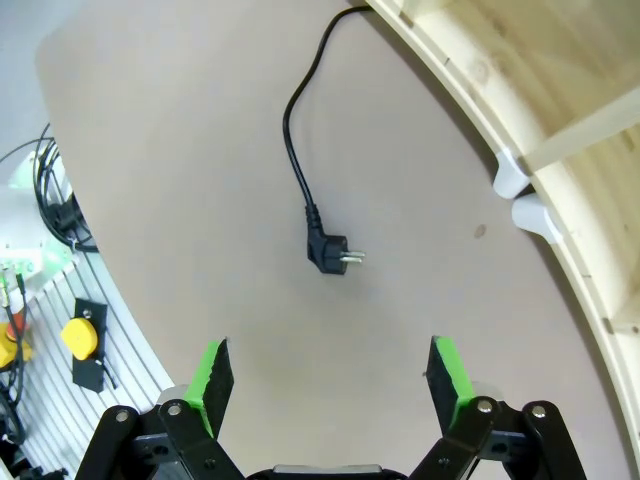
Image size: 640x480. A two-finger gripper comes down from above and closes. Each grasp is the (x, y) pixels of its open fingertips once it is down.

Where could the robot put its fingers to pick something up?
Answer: [[287, 214], [336, 203]]

